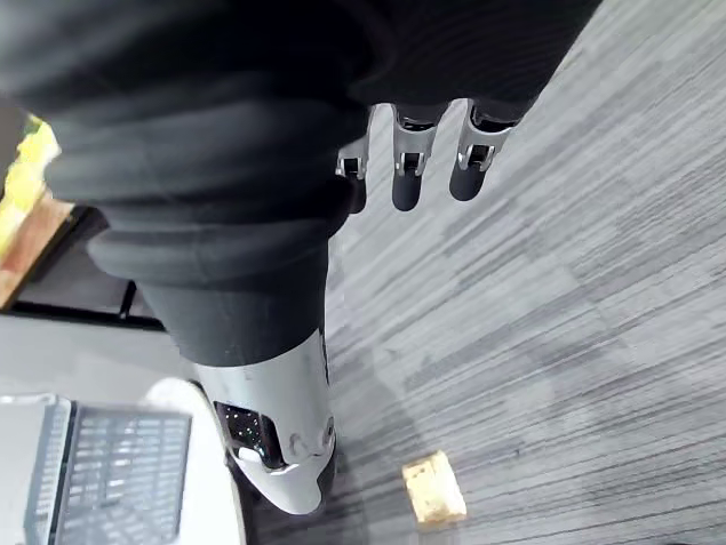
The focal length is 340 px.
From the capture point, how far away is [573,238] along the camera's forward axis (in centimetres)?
63.2

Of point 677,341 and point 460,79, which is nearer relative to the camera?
point 460,79

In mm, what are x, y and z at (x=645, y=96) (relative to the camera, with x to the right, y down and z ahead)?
(481, -300, 608)

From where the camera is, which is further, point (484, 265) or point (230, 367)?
point (484, 265)

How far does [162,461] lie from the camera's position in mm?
606

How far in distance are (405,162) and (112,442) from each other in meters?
0.686

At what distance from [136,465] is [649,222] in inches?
37.00

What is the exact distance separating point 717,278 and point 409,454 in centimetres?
60.7

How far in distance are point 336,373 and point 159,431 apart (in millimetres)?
459

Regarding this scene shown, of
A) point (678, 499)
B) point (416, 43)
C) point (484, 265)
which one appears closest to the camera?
point (416, 43)

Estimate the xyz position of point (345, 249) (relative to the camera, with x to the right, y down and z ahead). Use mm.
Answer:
(-54, -71, 1081)

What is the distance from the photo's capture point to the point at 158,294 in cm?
6.0

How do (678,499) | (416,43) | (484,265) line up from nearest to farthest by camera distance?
(416,43), (678,499), (484,265)

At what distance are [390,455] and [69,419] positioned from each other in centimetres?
61.6

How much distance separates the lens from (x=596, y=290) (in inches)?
23.02

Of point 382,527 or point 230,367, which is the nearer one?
point 230,367

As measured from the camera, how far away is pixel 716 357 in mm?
461

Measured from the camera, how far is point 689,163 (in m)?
0.539

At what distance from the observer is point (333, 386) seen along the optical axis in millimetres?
964

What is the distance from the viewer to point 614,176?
2.002ft

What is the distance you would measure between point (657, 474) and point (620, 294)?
25.9 centimetres

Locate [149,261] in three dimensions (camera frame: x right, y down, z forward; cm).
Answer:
(-3.5, -0.2, 5.5)

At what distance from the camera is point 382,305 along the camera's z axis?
35.90 inches
